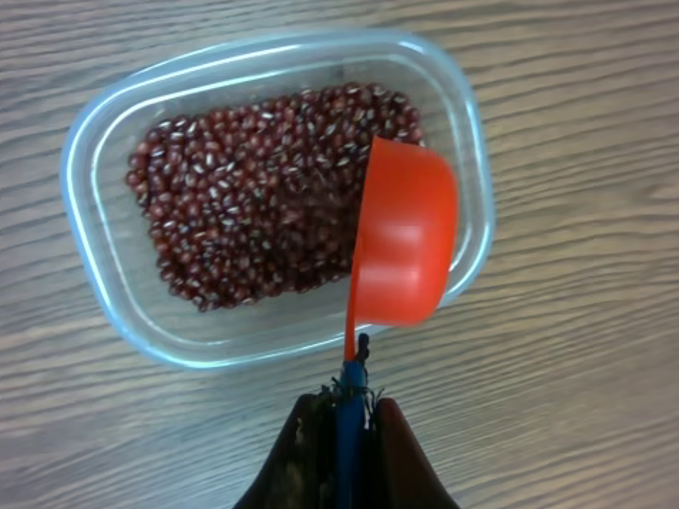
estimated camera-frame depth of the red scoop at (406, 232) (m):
0.14
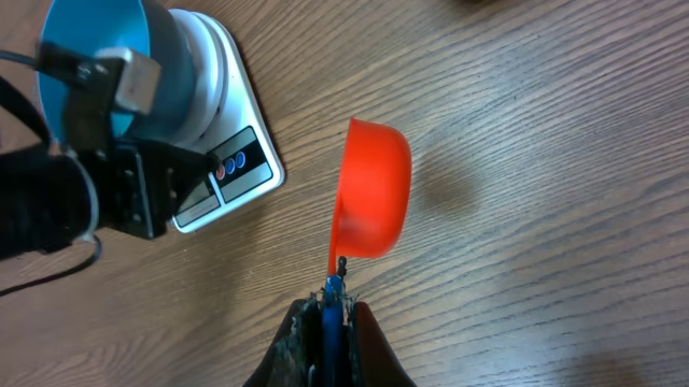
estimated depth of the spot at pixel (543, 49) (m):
0.25
